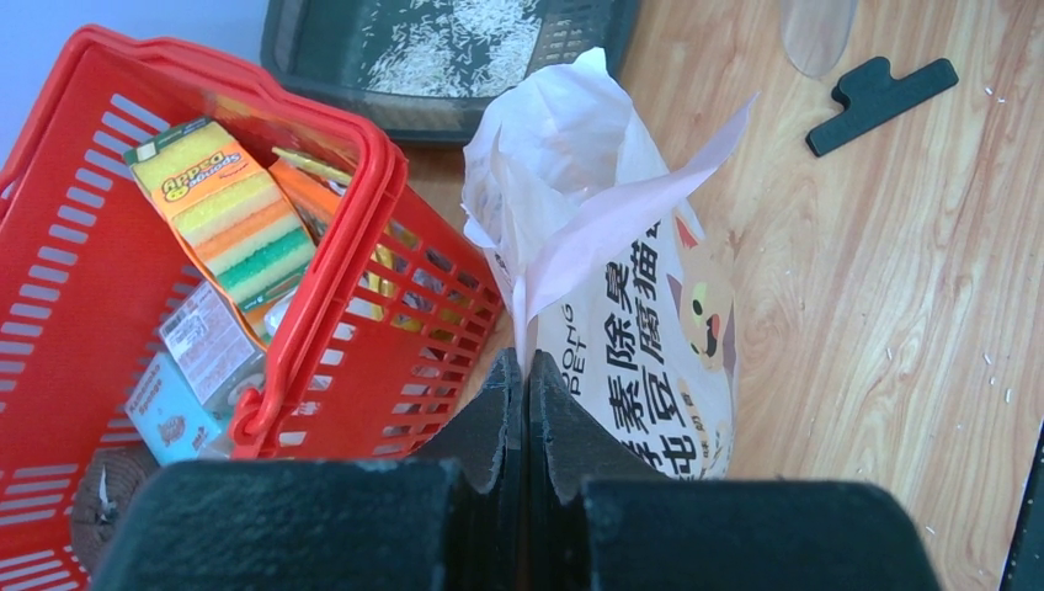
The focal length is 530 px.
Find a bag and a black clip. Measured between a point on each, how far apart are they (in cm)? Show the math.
Bag: pixel (585, 230), depth ≈ 16.5 cm
Black clip: pixel (875, 97), depth ≈ 38.0 cm
Difference across the image ≈ 26.3 cm
Depth difference = 38.0 - 16.5 = 21.5 cm
Straight-line distance = √(difference across the image² + depth difference²) = √(26.3² + 21.5²) = 34.0 cm
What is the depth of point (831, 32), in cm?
41.2
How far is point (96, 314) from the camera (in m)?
0.438
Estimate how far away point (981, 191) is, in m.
0.355
